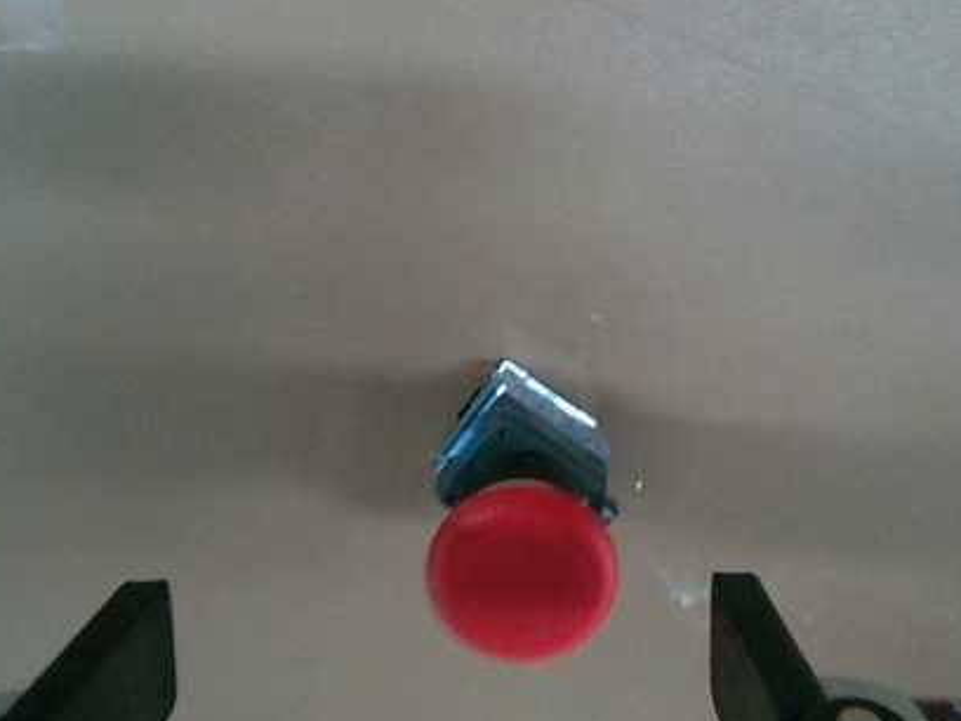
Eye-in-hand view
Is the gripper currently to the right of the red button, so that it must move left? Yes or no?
No.

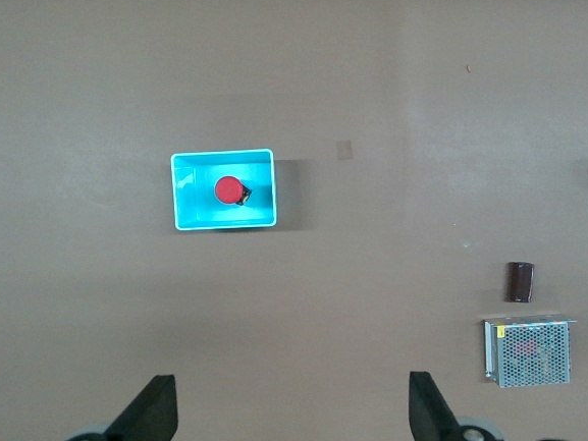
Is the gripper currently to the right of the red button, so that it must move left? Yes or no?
Yes.

